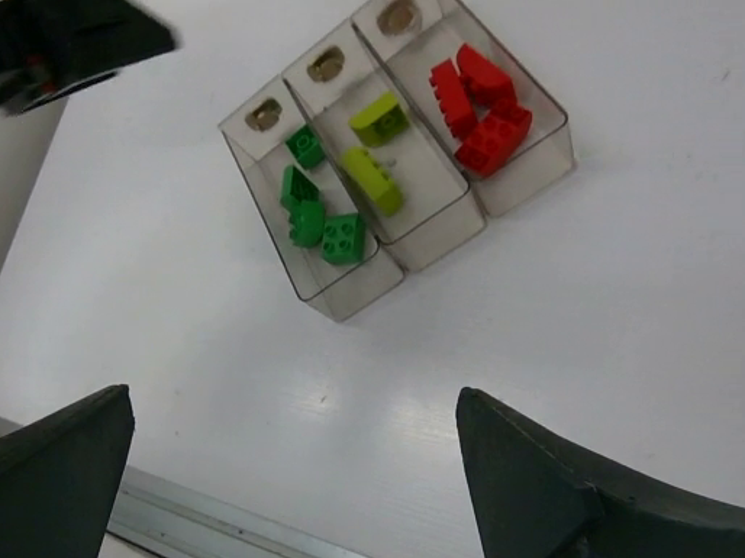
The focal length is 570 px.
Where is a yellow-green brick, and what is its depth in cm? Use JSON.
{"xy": [380, 122], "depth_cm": 50.5}
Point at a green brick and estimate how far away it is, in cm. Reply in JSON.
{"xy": [345, 231], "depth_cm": 49.5}
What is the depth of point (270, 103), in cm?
55.4
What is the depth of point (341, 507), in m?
0.448
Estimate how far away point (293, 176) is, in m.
0.514
